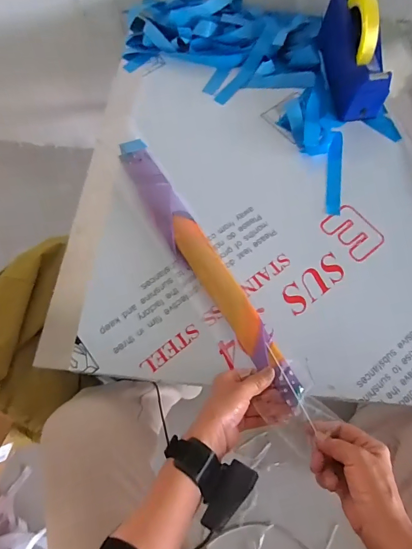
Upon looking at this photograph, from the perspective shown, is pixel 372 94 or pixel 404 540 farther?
pixel 372 94

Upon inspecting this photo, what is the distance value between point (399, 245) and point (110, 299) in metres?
0.468

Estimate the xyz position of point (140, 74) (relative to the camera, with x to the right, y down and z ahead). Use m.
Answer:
(-0.127, -0.392, 0.756)

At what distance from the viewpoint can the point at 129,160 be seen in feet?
2.128

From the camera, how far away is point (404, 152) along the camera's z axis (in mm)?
657

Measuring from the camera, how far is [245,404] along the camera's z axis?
44.3cm

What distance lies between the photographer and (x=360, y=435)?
0.416 meters

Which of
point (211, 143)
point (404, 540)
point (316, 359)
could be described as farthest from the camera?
point (211, 143)

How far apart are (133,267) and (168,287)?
66mm

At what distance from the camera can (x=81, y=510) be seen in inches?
17.48

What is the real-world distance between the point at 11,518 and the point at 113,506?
1.839 feet

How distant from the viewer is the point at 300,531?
2.602ft

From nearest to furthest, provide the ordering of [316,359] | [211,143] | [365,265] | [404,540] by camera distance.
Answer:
[404,540], [316,359], [365,265], [211,143]

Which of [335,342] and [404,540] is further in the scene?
[335,342]

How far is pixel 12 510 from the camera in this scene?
83.7 centimetres

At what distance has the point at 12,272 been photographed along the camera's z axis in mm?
632

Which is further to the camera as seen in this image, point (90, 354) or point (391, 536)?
point (90, 354)

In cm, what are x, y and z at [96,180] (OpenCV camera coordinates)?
(-18.3, -15.7, 64.3)

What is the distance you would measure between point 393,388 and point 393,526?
197 mm

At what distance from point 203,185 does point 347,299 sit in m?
0.304

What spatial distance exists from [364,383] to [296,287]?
16.7 centimetres

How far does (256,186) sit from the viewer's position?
0.639 m

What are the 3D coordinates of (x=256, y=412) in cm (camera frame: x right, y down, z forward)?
(6.6, 18.0, 47.8)
